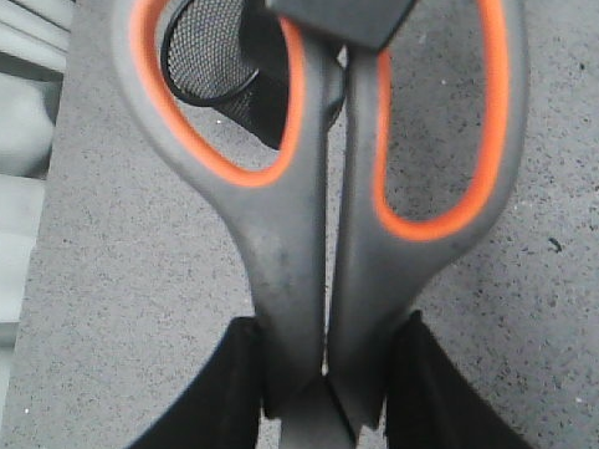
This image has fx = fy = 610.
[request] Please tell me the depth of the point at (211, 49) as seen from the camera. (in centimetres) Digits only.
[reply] 38.9
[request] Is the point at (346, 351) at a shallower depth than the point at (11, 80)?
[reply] Yes.
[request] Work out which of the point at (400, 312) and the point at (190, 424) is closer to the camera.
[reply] point at (190, 424)
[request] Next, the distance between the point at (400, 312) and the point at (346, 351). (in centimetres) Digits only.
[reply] 1.2
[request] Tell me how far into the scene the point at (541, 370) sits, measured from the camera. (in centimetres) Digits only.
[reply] 32.9
